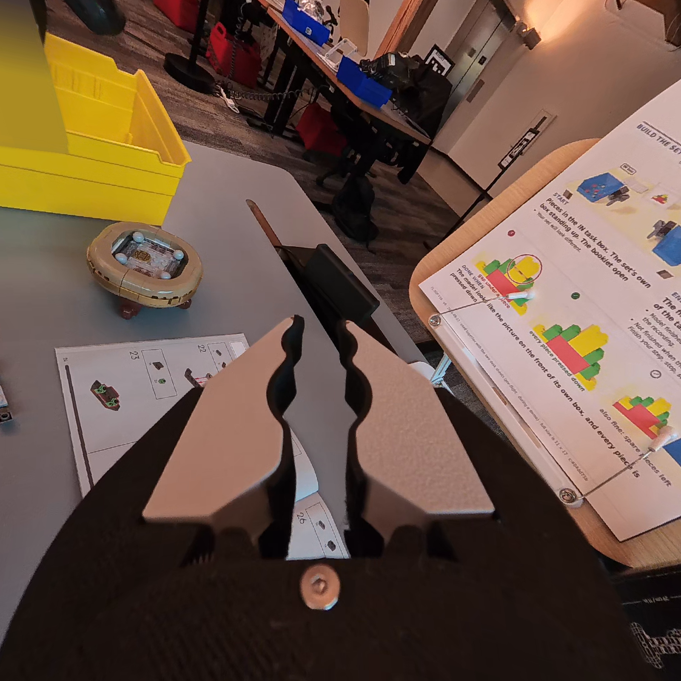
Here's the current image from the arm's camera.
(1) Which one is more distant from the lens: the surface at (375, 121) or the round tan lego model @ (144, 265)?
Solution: the surface at (375, 121)
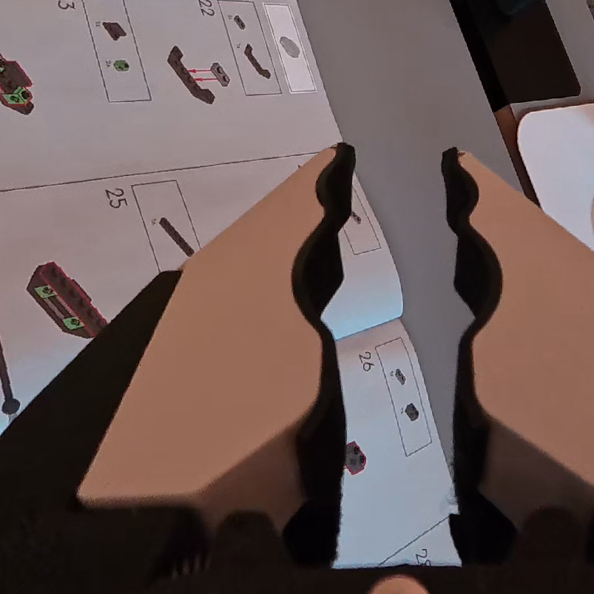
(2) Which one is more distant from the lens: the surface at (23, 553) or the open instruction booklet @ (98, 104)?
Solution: the open instruction booklet @ (98, 104)
